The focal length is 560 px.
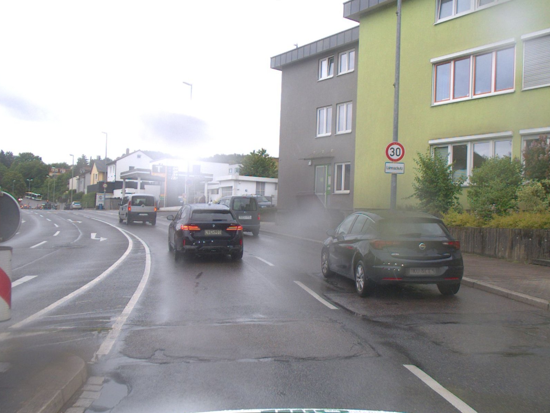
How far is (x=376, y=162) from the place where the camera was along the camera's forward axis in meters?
25.4

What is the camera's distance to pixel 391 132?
974 inches

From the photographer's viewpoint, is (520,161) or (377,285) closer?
(377,285)

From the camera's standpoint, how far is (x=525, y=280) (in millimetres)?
10885

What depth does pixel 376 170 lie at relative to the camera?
83.2 ft

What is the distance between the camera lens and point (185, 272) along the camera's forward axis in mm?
13270

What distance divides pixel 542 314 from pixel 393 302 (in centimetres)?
215

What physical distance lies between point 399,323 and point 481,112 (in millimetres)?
14618

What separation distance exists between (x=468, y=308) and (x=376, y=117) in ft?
58.4

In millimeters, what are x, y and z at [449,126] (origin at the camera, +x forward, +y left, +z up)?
(22224, -6984, 3060)

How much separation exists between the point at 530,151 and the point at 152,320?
13.7 meters

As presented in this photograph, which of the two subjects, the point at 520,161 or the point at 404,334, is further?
the point at 520,161

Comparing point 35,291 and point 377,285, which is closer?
point 35,291

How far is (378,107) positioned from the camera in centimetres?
2545

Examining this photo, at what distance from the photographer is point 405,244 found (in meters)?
8.85

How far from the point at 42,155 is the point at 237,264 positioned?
9.83 m

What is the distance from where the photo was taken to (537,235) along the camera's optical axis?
14442 millimetres

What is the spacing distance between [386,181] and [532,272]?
12885mm

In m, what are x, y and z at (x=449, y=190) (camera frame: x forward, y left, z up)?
(20.05, -6.32, 0.56)

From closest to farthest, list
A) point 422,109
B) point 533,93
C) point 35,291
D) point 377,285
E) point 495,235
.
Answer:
1. point 35,291
2. point 377,285
3. point 495,235
4. point 533,93
5. point 422,109

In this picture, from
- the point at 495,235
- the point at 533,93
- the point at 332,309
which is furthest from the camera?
the point at 533,93

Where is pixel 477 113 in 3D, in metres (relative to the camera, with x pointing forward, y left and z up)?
(21.18, -7.75, 3.40)

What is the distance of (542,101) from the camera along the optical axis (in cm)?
1909
